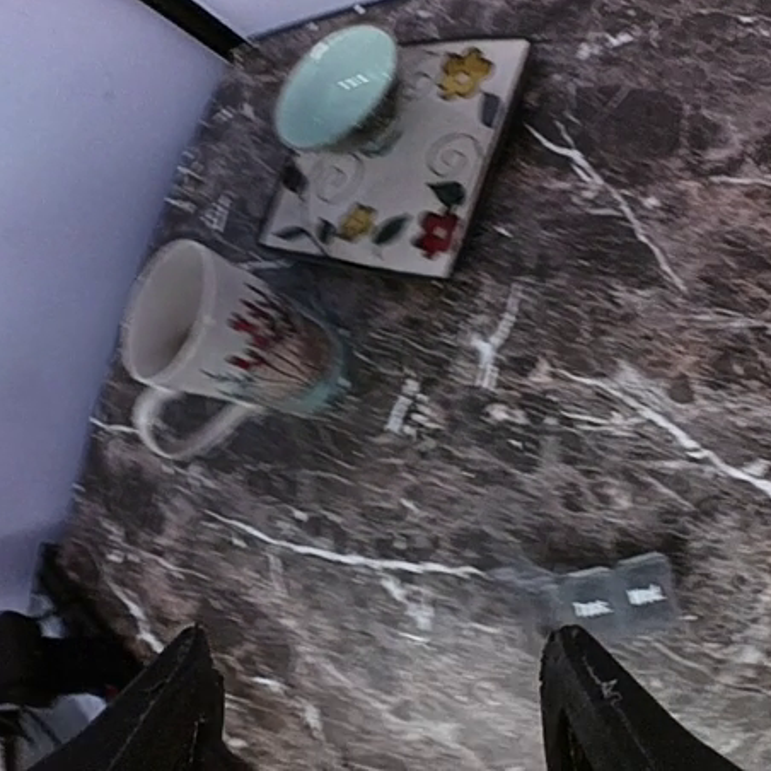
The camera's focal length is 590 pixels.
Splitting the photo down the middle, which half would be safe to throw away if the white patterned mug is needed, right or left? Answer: right
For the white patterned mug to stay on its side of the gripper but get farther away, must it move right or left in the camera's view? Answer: left
